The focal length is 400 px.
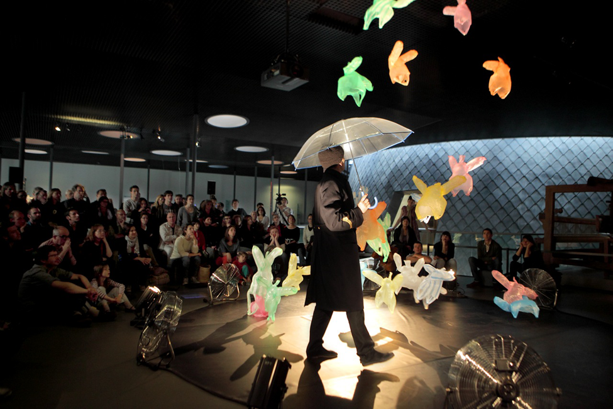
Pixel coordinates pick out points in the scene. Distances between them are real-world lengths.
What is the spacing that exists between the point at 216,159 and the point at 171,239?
8.12 m

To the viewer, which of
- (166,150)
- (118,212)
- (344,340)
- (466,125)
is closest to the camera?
(344,340)

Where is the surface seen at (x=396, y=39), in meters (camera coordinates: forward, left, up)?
(4.65, -1.04, 1.91)

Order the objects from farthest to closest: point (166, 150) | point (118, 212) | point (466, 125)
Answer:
point (166, 150)
point (466, 125)
point (118, 212)

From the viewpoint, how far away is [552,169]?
966 cm

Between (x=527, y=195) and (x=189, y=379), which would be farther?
(x=527, y=195)

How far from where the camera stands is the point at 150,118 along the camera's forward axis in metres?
8.80

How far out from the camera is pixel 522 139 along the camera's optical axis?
9.95m

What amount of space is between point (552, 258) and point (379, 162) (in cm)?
627

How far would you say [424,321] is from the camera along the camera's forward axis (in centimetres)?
451

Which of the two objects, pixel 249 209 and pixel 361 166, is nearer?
pixel 361 166

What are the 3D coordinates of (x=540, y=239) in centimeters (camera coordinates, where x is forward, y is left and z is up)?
(755, -440, -66)

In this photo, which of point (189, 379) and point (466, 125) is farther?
point (466, 125)

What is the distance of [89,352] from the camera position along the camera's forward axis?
129 inches

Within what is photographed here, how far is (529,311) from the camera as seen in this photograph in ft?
15.8

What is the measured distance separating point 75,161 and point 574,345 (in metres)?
16.4

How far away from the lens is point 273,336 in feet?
12.4

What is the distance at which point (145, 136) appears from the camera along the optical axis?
1082 centimetres

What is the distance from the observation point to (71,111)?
27.3 feet

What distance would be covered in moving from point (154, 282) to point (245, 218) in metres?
2.43

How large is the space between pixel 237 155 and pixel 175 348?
10518mm

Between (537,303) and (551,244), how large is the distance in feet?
6.06

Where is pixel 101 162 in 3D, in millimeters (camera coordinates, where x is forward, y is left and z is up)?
(15367, 7854, 1626)
